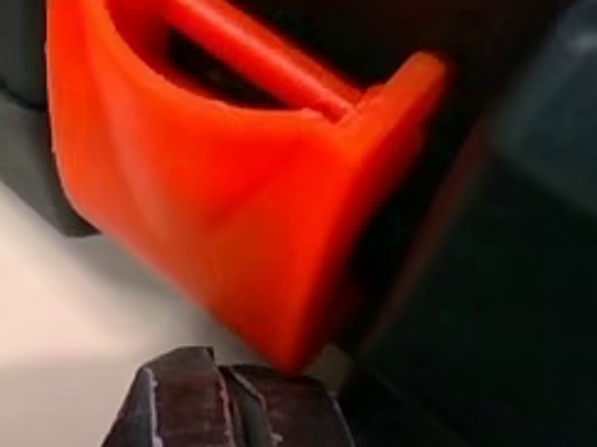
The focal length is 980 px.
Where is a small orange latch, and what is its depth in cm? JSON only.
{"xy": [244, 202], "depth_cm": 7.1}
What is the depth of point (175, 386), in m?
0.085
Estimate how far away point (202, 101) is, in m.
0.068
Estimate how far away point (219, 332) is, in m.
0.111
